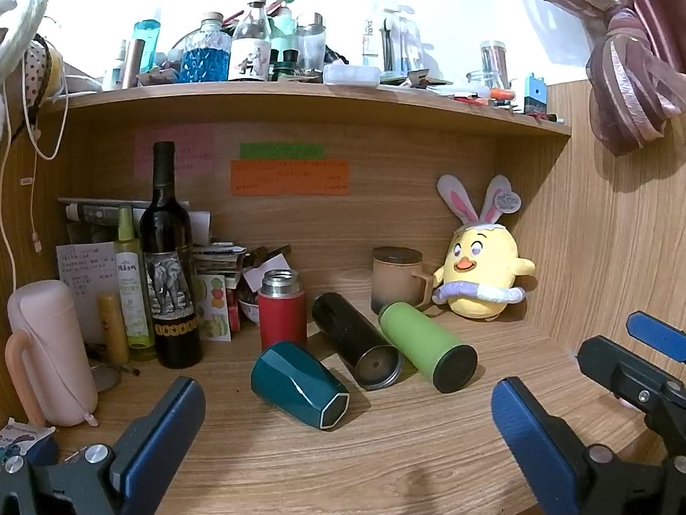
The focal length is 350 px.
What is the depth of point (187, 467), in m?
0.262
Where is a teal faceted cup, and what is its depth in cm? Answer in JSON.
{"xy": [298, 394], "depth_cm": 32.1}
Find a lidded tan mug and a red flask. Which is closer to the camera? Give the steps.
Lidded tan mug: at (399, 278), depth ≈ 58.2 cm
Red flask: at (283, 308), depth ≈ 40.6 cm
Depths: 40.6 < 58.2
Closer to the camera: red flask
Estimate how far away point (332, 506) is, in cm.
23.9
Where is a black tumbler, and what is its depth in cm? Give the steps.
Location: (358, 340)
Edges: (339, 355), (372, 324)
Apparent span = √((372 - 339)² + (355 - 324)²) = 45 px
Physical span ≈ 5.8 cm
Distance = focal length × physical span / apparent span = 350 × 5.8 / 45 = 45.1 cm
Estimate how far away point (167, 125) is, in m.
0.485
